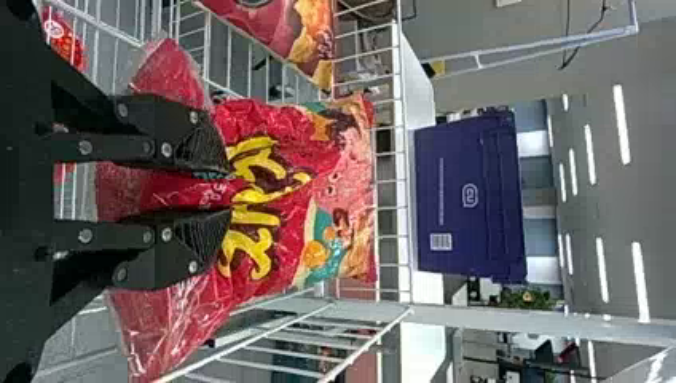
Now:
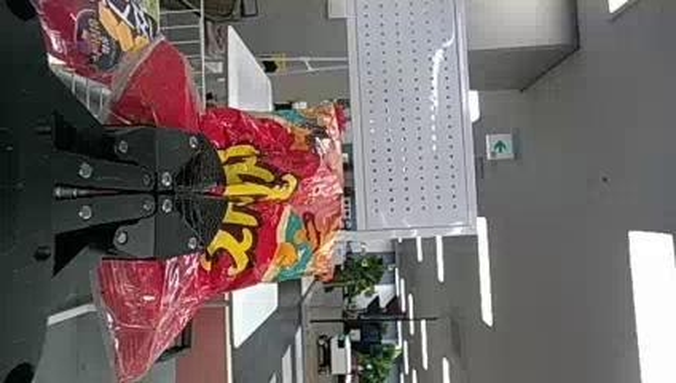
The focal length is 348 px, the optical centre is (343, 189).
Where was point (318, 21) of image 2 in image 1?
[488, 12]
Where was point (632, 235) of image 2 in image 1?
out of view
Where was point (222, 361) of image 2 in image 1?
out of view
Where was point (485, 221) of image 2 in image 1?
out of view
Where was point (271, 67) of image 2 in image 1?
[431, 70]
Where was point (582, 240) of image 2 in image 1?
out of view
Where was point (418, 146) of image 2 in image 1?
out of view
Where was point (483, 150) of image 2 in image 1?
out of view
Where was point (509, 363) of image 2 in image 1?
out of view
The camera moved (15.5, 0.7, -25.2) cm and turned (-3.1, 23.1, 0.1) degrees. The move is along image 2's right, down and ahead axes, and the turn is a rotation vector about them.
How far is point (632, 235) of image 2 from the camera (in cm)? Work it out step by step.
In image 1: out of view, so can't triangulate
Estimated depth ≈ 180.4 cm
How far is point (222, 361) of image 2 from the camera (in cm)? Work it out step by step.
In image 1: out of view, so can't triangulate
Estimated depth ≈ 220.1 cm
